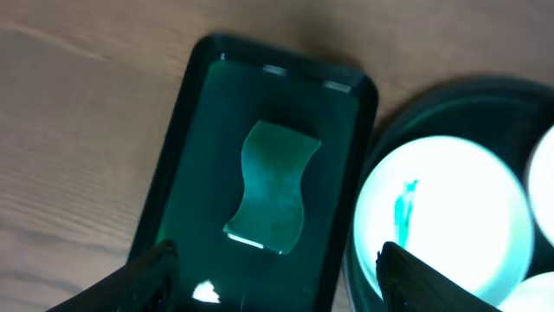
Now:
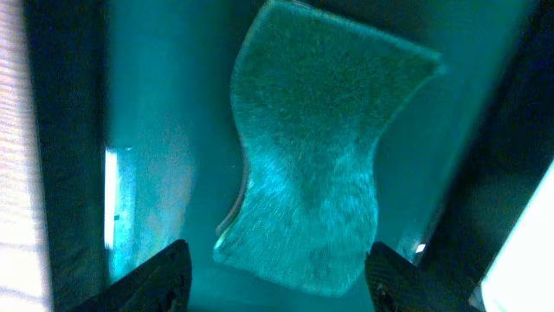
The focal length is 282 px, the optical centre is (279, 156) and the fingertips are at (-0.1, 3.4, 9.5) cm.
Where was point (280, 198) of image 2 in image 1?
[258, 199]
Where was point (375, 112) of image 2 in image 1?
[296, 160]
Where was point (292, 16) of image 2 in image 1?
[266, 126]
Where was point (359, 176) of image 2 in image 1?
[294, 190]
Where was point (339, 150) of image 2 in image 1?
[285, 177]
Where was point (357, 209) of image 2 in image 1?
[294, 205]
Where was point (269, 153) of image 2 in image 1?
[255, 180]
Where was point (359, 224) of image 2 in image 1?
[296, 213]
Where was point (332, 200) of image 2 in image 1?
[283, 200]
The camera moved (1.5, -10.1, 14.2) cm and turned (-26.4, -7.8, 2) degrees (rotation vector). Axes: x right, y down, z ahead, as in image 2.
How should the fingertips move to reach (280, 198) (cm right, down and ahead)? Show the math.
In image 1: (258, 199)
Lens distortion: small
Corrected for the turn = (258, 199) rotated by (26.4, 7.8, -2) degrees = (296, 66)
Disparity in y = 66 - 198 = -132 px
Pixels from centre = 66 - 156 = -90 px
Depth = (focal length × move down - pixels from centre × move ahead) / disparity = (282 × (-10.1) - (-90) × 14.2) / (-132) = (-2848.2 - (-1278)) / (-132) = -1570.2 / (-132) = 11.9 cm
Right of the camera = (x - centre x) × depth / focal length = (280 - 279) × 11.9 / 282 = 0.0 cm
Down from the camera = (y - centre y) × depth / focal length = (198 - 156) × 11.9 / 282 = 1.8 cm
From the fingertips = (right, down, depth) - fingertips = (0.0, 1.8, 11.9) - (-0.1, 3.4, 9.5) = (0.1, -1.6, 2.4) cm
Is that point where the fingertips would close? no
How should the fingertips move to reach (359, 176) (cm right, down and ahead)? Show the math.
In image 1: (294, 190)
Lens distortion: small
Corrected for the turn = (294, 190) rotated by (26.4, 7.8, -2) degrees = (334, 54)
Disparity in y = 54 - 176 = -122 px
Pixels from centre = 54 - 156 = -102 px
Depth = (focal length × move down - pixels from centre × move ahead) / disparity = (282 × (-10.1) - (-102) × 14.2) / (-122) = (-2848.2 - (-1448.4)) / (-122) = -1399.8 / (-122) = 11.5 cm
Right of the camera = (x - centre x) × depth / focal length = (359 - 279) × 11.5 / 282 = 3.3 cm
Down from the camera = (y - centre y) × depth / focal length = (176 - 156) × 11.5 / 282 = 0.8 cm
From the fingertips = (right, down, depth) - fingertips = (3.3, 0.8, 11.5) - (-0.1, 3.4, 9.5) = (3.4, -2.6, 2.0) cm
Is that point where the fingertips would close? no
